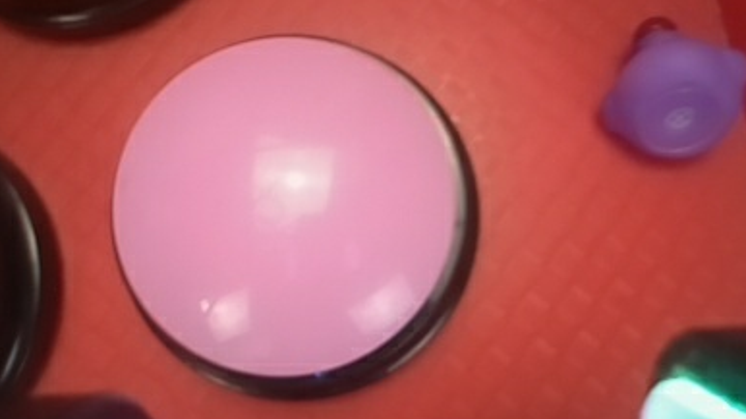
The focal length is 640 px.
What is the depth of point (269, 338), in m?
0.127
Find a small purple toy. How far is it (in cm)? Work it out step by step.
Position in the image: (673, 101)
Edge pixels: (623, 69), (733, 122)
Apparent size = √((733 − 623)² + (122 − 69)²) = 122 px
Real size ≈ 3.0 cm
Distance from the camera = focal length × real size ÷ apparent size = 640 × 3.0 ÷ 122 = 15.7 cm
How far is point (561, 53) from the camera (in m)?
0.173
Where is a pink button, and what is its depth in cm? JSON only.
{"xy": [296, 217], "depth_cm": 13.1}
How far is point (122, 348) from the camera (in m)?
0.157
